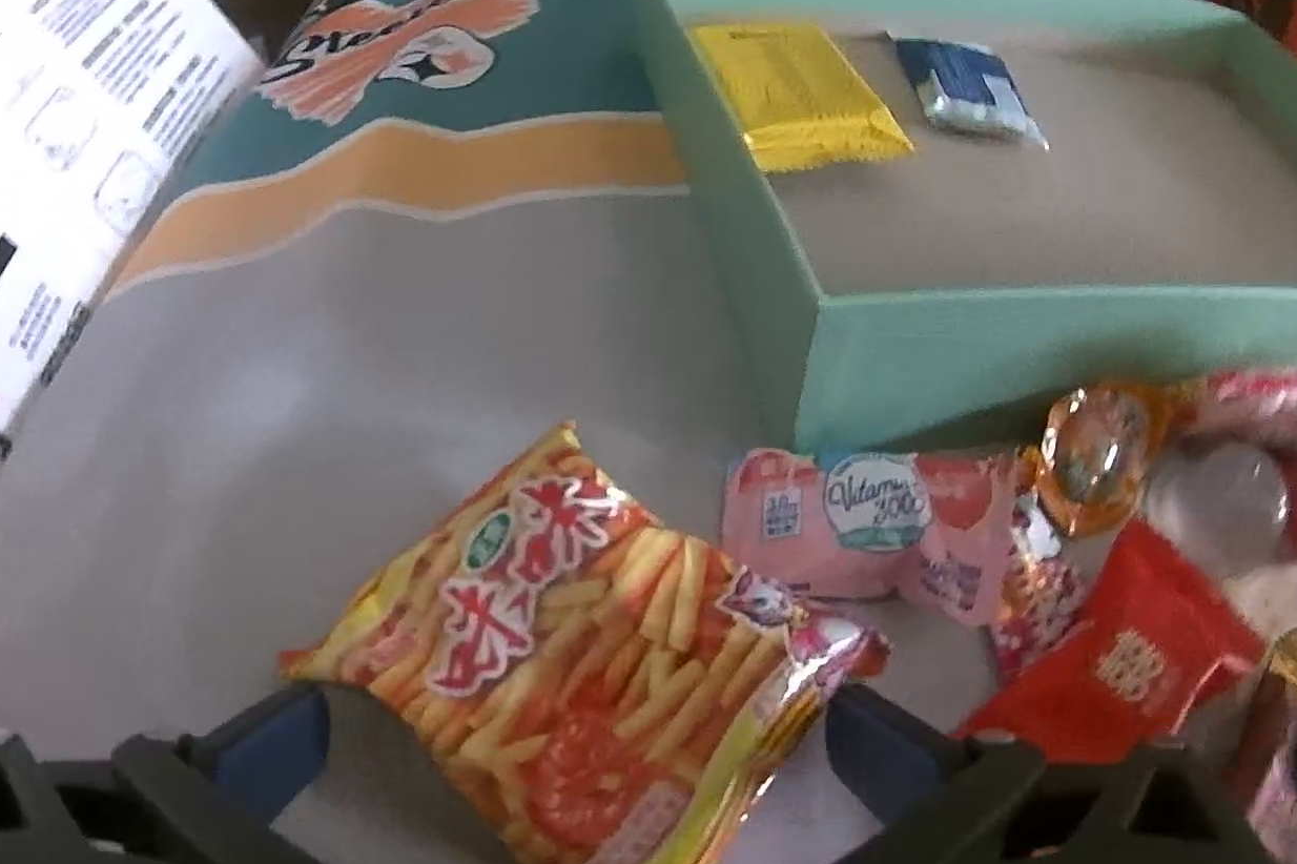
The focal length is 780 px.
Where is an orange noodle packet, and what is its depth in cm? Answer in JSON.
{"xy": [592, 672], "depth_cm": 14.2}
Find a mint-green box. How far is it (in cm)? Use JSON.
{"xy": [855, 358], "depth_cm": 16.2}
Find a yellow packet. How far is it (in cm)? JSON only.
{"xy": [802, 107], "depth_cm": 24.6}
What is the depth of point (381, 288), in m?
0.24
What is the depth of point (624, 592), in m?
0.14
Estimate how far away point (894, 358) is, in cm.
16.2
